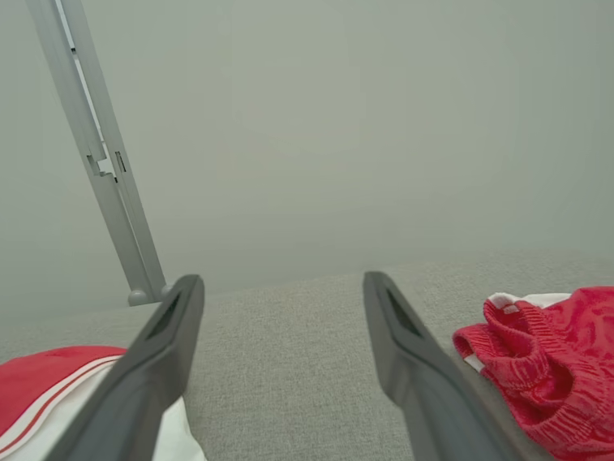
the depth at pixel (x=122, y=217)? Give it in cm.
69.4 cm.
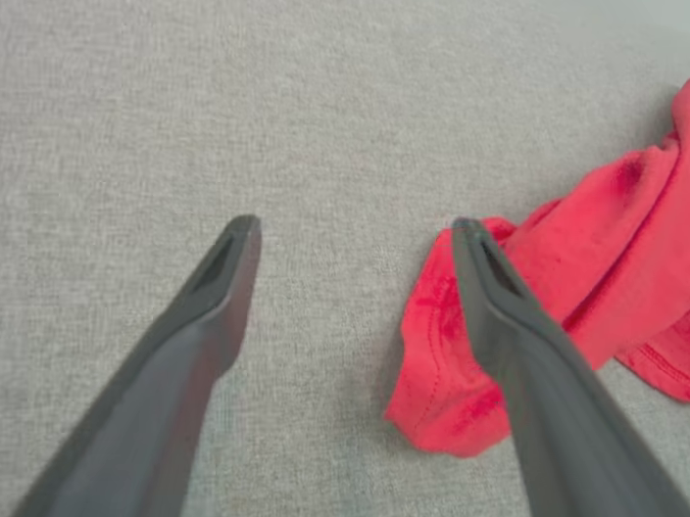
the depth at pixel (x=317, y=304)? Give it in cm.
20.4 cm.
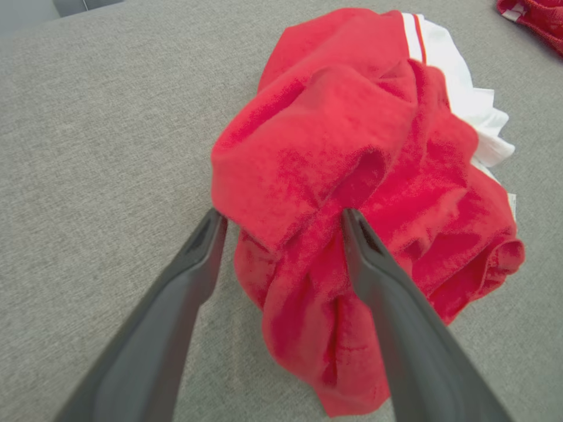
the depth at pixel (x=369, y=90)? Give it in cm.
9.7 cm.
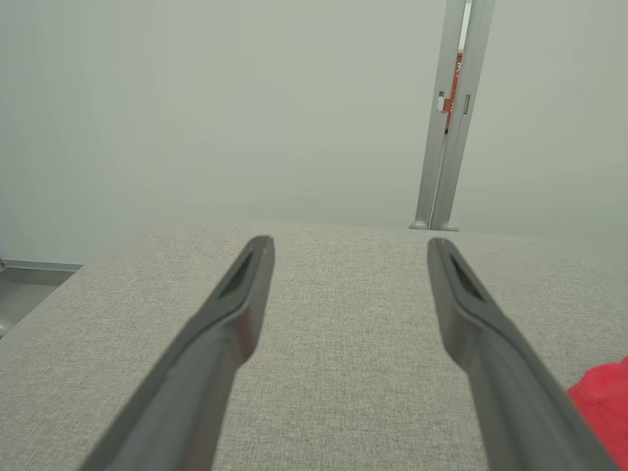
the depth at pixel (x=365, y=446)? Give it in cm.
22.4 cm.
